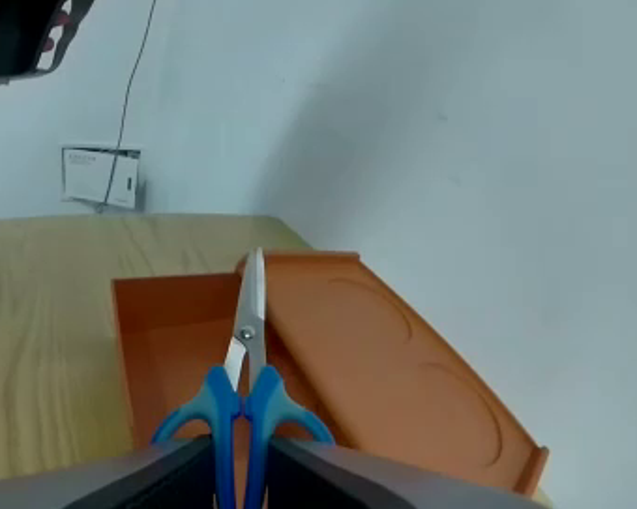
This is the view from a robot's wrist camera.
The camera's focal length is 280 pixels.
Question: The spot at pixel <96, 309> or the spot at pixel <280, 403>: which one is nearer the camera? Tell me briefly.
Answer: It looks like the spot at pixel <280, 403> is nearer.

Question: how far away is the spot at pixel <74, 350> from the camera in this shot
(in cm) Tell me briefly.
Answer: Looks like 14.9 centimetres.

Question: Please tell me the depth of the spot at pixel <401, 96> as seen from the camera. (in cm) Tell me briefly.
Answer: 36.7 centimetres.

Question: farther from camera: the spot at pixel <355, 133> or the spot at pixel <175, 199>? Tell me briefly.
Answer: The farther one is the spot at pixel <175, 199>.

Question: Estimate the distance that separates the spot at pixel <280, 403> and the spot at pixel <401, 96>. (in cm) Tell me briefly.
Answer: Close to 39.6 centimetres.

